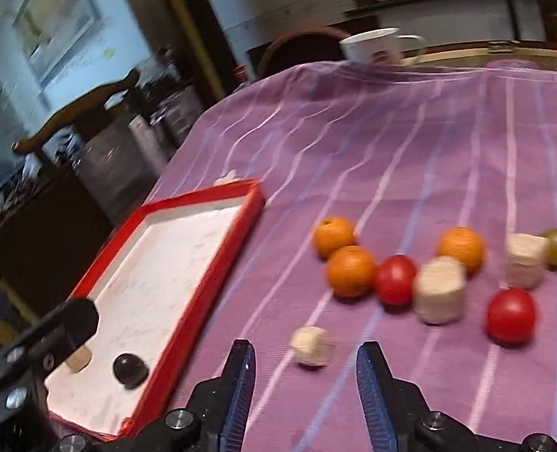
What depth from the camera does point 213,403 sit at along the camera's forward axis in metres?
0.084

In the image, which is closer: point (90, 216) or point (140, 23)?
point (90, 216)

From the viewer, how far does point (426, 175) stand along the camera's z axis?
12.80 inches

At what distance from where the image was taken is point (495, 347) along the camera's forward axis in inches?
6.73

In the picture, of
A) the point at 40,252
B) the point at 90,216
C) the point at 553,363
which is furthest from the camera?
the point at 90,216

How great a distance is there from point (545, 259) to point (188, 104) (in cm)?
69.8

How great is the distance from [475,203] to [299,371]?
0.195m

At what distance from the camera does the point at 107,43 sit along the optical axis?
4.571ft

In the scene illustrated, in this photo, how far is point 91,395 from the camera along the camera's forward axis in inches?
10.46

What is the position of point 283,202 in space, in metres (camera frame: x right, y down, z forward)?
(0.005, -0.025, 0.390)

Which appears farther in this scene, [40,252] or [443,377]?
[40,252]

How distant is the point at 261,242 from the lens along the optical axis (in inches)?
13.68

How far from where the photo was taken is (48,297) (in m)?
1.131

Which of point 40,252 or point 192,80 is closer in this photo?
point 40,252

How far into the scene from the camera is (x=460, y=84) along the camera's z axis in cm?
46.8

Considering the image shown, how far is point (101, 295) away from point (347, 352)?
0.316m

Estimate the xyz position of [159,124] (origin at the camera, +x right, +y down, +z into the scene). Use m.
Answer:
(-0.243, -0.207, 0.691)

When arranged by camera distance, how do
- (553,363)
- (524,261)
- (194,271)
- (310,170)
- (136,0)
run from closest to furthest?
(553,363) → (524,261) → (194,271) → (310,170) → (136,0)

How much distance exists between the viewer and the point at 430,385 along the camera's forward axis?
0.172 metres

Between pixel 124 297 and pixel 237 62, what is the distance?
77.71 inches

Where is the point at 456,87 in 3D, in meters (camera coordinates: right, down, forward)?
(0.255, -0.208, 0.458)

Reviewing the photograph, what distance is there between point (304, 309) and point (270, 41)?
1.938 meters

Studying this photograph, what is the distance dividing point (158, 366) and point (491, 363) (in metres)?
0.212
